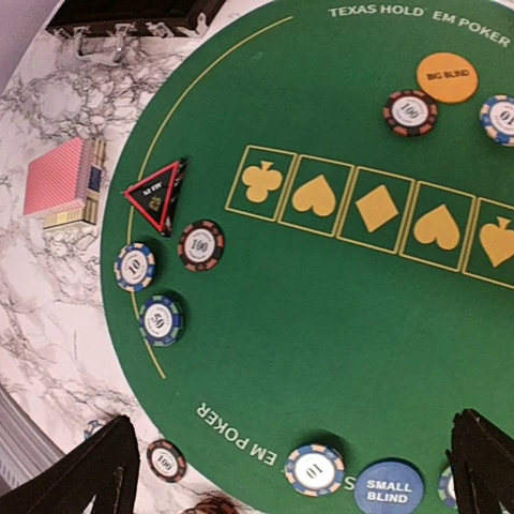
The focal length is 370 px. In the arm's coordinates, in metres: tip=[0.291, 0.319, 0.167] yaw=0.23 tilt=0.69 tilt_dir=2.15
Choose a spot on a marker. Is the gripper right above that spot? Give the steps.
Marker: pixel (156, 195)
Going straight down, the gripper lands at: (356, 372)
Offset right in the image ≈ -0.158 m
Offset up in the image ≈ 0.138 m
Image right, in the arm's axes = (cos(yaw), sin(yaw)) = (cos(0.23), sin(0.23)) = (0.974, 0.228)
Image up, in the arm's axes = (-sin(yaw), cos(yaw)) = (-0.228, 0.974)
Move = offset right × image right + offset up × image up = -0.158 × (0.974, 0.228) + 0.138 × (-0.228, 0.974) = (-0.185, 0.098) m
Target = tip + move = (0.291, 0.319) + (-0.185, 0.098) = (0.106, 0.417) m
Length of the move = √((-0.185)² + 0.098²) = 0.209 m
Lined up (within 0.02 m)? 0.209 ≥ 0.02, so no
